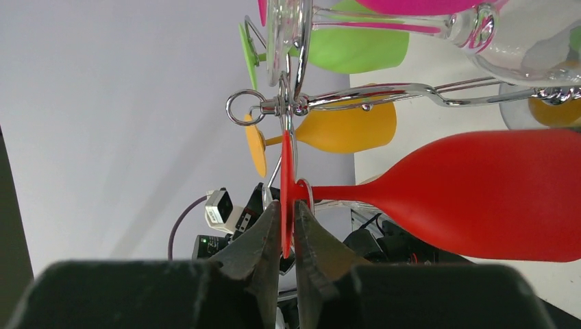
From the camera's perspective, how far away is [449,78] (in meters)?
0.488

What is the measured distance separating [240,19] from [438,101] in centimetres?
66.4

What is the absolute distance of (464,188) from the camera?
16.3 centimetres

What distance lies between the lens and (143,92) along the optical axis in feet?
2.553

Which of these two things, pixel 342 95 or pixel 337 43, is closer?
pixel 342 95

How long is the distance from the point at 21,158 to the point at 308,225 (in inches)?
37.06

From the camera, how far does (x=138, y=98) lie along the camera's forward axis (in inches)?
30.60

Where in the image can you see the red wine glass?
(286, 184)

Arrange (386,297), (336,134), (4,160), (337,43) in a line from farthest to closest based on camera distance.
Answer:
(4,160)
(336,134)
(337,43)
(386,297)

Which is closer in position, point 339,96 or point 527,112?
point 339,96

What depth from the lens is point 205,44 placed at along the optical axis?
0.789 metres

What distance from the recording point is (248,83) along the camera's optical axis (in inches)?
32.82

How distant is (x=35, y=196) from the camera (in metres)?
0.766

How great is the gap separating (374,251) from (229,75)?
0.587 metres

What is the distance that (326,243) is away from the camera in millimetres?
87

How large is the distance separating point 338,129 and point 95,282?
32.2cm

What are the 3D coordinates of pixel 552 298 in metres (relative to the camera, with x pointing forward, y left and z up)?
(0.365, -0.326, -0.163)

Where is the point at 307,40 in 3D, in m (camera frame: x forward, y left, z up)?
(0.129, -0.007, 0.056)
